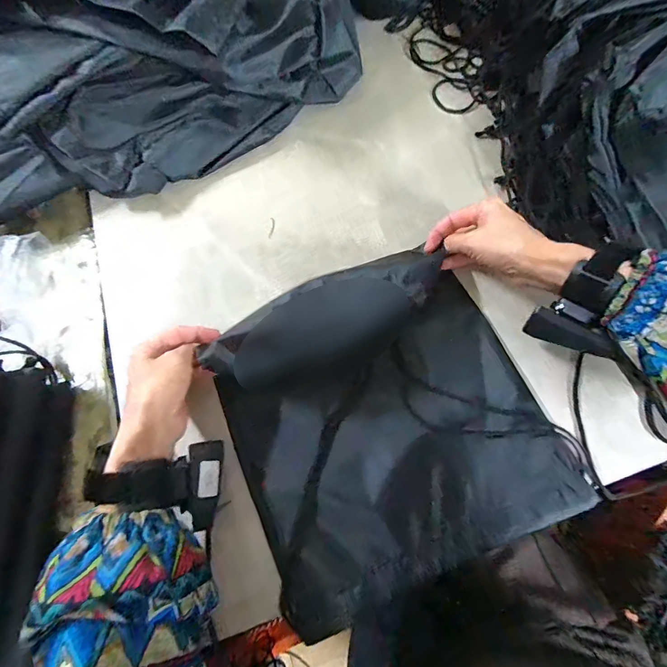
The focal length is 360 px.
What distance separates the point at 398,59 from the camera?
529 mm

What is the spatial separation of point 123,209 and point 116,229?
0.029 metres

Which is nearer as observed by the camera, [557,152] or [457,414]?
[457,414]

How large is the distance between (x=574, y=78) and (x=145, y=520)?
22.99 inches

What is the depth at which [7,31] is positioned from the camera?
0.406m

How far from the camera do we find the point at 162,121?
435mm

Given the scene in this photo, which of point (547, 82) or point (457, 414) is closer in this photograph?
point (457, 414)

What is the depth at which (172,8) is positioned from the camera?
0.382m

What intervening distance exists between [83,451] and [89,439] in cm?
1.4

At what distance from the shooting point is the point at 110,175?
432 millimetres

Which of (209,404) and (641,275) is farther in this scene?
(209,404)

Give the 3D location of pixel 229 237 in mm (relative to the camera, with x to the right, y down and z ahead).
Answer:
(-129, -119, 448)

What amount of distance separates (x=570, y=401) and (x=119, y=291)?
51.2 cm

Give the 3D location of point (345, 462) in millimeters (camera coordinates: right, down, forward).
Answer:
(11, 124, 344)

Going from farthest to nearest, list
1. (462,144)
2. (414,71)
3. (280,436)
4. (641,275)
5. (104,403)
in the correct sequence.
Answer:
(414,71)
(462,144)
(104,403)
(280,436)
(641,275)

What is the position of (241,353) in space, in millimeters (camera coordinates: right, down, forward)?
(-89, 20, 348)

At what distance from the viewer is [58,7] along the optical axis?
1.280 feet

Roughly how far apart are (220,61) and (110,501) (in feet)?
1.510

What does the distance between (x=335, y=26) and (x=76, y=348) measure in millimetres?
492

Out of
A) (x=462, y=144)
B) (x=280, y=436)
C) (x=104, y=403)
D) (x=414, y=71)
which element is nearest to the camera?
(x=280, y=436)

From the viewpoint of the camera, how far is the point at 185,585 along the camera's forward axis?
0.235 meters

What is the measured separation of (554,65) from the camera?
0.407 meters

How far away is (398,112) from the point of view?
501 millimetres
